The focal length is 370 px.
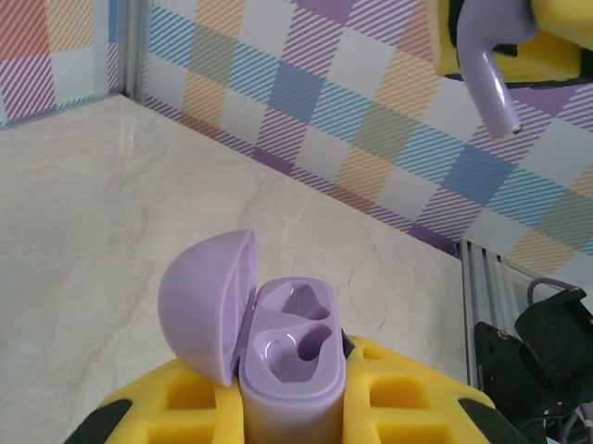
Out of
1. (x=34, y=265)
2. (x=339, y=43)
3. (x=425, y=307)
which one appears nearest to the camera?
(x=34, y=265)

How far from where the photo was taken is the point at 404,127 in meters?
0.627

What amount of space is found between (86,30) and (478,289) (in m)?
0.785

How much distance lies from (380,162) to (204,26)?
406 millimetres

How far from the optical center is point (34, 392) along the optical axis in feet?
0.939

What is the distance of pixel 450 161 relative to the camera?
2.060 feet

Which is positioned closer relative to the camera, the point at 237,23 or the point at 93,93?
the point at 237,23

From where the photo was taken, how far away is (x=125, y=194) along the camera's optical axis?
493 mm

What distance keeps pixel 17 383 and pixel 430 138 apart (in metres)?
0.629

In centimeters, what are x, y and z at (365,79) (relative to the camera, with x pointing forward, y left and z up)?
(61.0, -12.5, 24.3)

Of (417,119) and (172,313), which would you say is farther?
(417,119)

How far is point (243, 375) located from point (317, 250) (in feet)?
1.533

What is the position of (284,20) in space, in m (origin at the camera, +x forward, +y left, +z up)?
(0.607, 0.011, 0.341)

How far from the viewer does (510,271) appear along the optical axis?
2.137 feet

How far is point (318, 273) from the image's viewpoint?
0.494 meters

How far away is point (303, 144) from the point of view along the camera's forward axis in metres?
0.706

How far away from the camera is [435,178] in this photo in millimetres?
652
